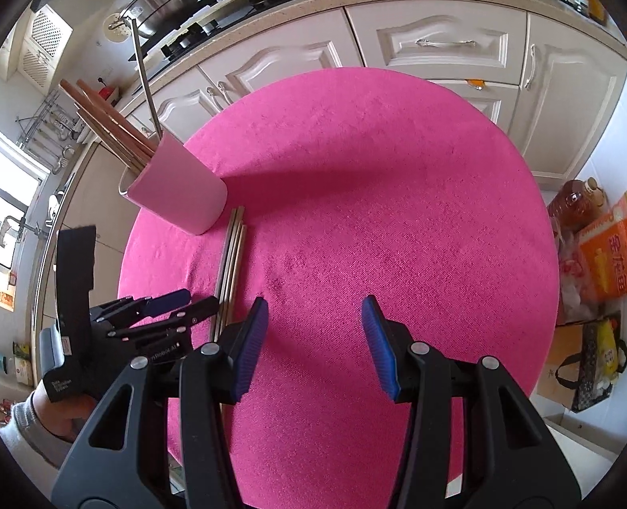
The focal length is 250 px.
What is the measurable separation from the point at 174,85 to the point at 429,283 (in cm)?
80.5

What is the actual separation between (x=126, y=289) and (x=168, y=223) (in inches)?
5.39

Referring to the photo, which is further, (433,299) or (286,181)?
(286,181)

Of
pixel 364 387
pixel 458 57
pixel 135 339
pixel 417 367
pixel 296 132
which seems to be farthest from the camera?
pixel 458 57

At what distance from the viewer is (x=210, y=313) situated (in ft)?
0.68

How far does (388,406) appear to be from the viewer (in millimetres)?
146

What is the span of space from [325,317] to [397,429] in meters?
0.10

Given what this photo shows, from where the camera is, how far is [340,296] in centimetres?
18.7

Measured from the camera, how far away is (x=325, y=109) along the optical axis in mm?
262

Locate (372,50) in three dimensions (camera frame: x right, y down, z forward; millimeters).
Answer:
(132, -448, 395)

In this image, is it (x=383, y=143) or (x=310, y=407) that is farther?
(x=383, y=143)

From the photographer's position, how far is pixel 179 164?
20.4cm

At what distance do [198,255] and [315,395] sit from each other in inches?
7.56

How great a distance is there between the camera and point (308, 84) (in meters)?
0.29

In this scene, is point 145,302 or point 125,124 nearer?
point 125,124

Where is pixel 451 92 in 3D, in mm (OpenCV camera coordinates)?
(161, -186, 207)

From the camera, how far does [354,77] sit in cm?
26.8

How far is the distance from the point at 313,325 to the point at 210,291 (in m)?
0.12

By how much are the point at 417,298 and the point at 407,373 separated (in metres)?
0.10

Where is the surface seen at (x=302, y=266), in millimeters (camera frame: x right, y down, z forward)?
(-9, 10, 207)

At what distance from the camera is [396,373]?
0.07 m

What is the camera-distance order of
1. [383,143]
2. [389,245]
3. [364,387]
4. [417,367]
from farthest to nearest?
[383,143] > [389,245] > [364,387] > [417,367]

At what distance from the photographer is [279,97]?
1.015 feet
